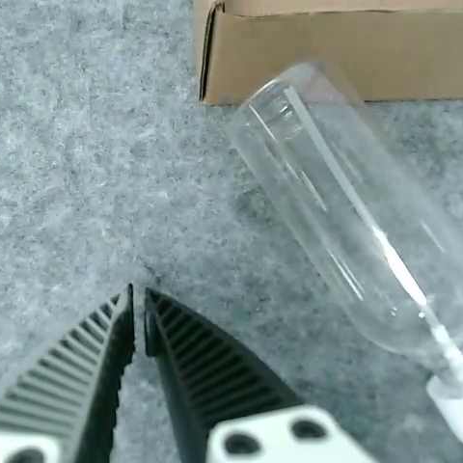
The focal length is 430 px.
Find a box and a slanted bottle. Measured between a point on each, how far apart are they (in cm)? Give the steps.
Box: at (341, 48), depth ≈ 14.0 cm
Slanted bottle: at (351, 222), depth ≈ 14.8 cm
Offset in the image plane ≈ 5.6 cm
Depth offset = 14.8 - 14.0 = 0.8 cm
Total distance = √(offset in the image plane² + depth offset²) = √(5.6² + 0.8²) = 5.7 cm
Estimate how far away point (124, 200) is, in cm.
16.5
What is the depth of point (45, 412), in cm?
8.5
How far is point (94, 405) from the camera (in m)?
0.087
